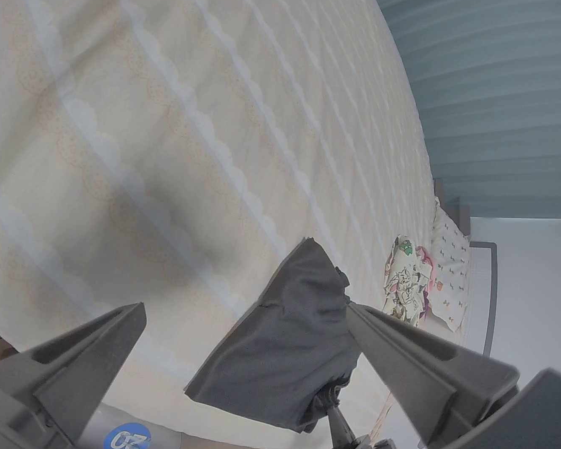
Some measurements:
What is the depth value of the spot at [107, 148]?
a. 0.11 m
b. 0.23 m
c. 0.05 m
a
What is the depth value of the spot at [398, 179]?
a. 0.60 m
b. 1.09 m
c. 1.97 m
a
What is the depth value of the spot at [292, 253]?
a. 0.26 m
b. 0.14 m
a
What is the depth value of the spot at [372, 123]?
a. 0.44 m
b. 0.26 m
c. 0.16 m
a
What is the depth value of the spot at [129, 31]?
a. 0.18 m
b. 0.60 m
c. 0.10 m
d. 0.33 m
c
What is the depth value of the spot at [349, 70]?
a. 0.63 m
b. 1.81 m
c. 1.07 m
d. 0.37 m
d
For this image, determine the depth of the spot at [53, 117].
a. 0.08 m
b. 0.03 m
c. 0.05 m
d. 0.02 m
a
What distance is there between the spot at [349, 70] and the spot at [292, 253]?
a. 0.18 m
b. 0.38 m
b
